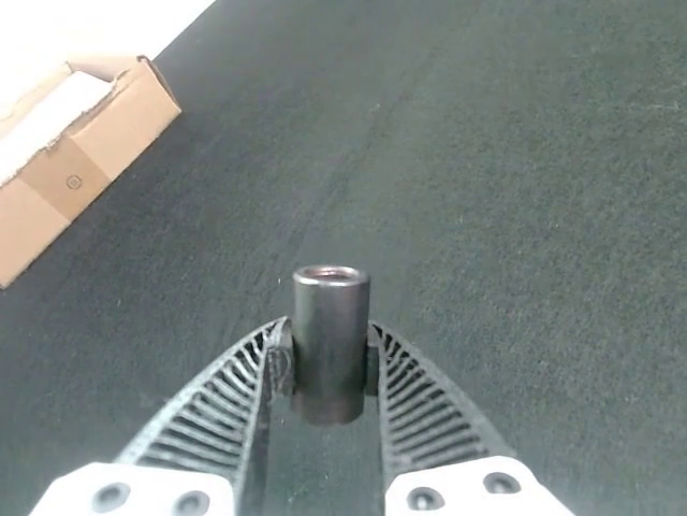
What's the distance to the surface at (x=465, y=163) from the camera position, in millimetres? 254mm
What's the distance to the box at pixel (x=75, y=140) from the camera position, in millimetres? 353mm
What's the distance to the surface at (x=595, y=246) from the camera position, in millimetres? 201mm
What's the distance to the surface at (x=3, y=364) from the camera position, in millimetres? 292mm
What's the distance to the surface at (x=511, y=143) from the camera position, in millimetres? 251mm
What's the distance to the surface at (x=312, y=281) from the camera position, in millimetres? 115mm
